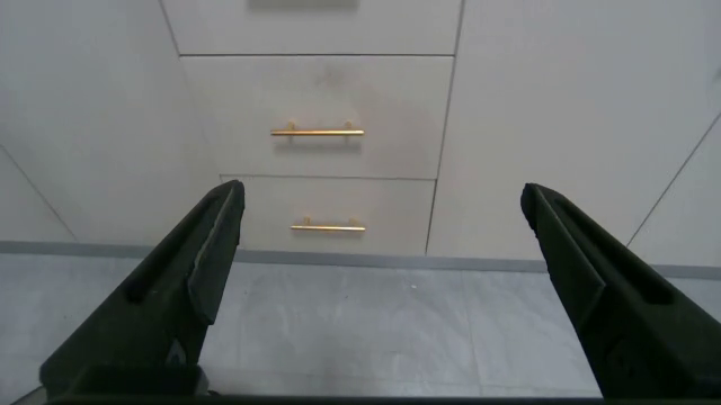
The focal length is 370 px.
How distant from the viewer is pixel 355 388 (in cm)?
65.6

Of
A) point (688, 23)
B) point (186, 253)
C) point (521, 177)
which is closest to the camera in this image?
point (186, 253)

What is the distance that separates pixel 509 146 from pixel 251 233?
0.569m

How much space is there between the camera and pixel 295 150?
0.660m

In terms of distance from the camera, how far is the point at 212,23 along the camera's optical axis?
515 millimetres

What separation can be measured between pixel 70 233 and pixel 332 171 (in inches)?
27.93

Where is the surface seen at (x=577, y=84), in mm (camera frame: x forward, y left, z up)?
(544, -324, 172)

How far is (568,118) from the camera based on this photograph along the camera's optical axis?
1.916ft

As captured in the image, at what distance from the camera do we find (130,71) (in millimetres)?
575

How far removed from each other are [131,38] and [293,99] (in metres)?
0.249

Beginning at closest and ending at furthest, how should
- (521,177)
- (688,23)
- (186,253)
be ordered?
(186,253) < (688,23) < (521,177)

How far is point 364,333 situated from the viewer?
0.728m

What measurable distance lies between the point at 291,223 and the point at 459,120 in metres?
0.410

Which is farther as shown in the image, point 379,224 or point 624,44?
point 379,224

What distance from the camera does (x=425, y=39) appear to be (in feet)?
1.681

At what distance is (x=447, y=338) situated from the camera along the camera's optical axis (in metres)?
0.712

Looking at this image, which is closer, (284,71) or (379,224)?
(284,71)

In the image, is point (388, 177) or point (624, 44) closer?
point (624, 44)

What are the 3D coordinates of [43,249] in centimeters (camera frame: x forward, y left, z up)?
(91.6, 79.4, -12.3)

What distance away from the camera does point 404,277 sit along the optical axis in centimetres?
81.9

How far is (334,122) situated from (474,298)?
0.471m

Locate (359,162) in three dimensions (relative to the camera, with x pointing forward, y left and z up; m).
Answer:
(0.668, -0.001, 0.069)

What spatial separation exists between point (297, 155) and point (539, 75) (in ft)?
1.343
